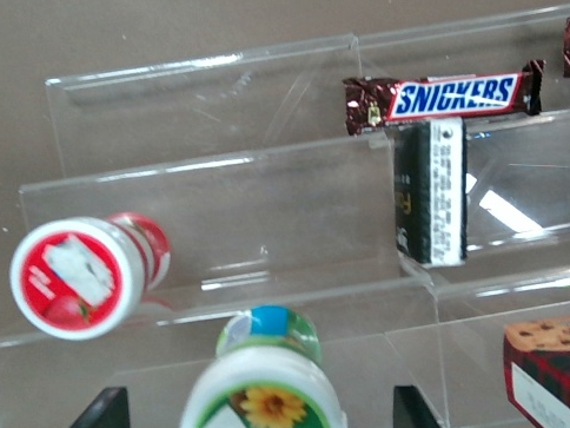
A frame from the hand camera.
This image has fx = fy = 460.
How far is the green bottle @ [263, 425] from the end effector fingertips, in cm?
Close to 1.2 cm.
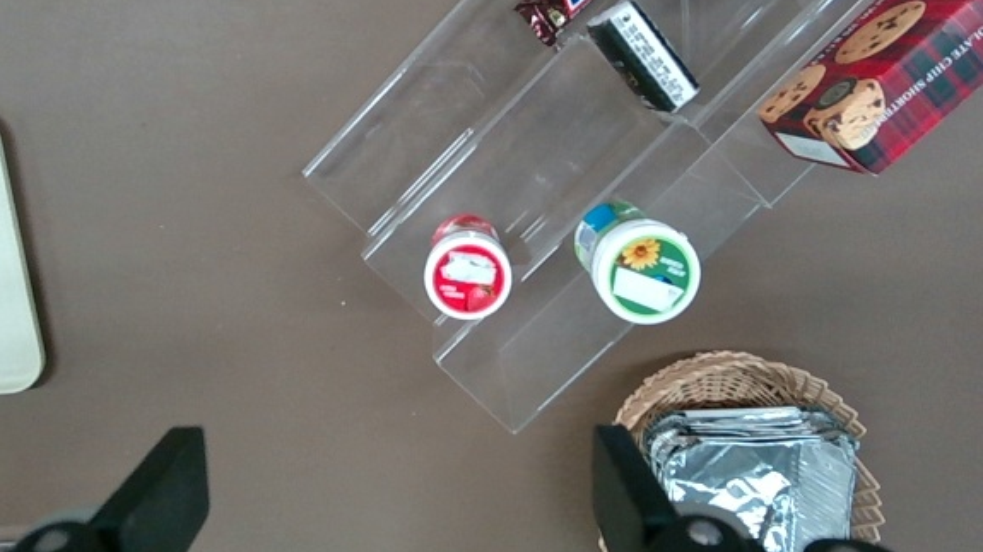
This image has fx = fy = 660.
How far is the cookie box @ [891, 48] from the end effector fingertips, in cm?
Close to 33.0 cm.
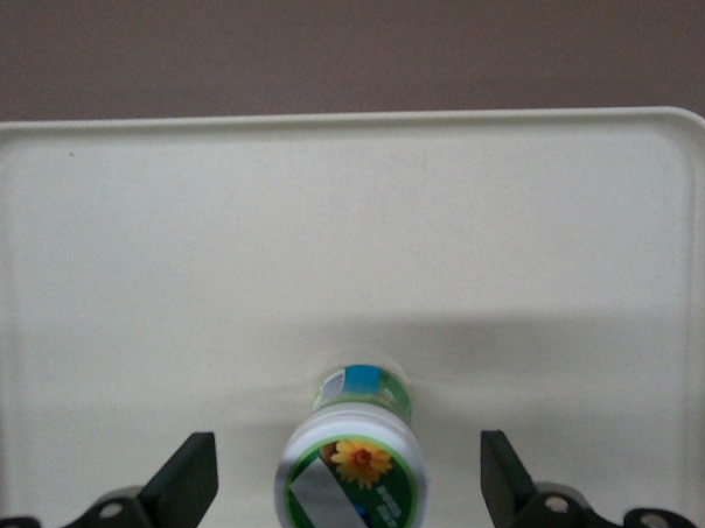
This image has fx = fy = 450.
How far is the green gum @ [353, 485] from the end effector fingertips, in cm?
Close to 1.7 cm.
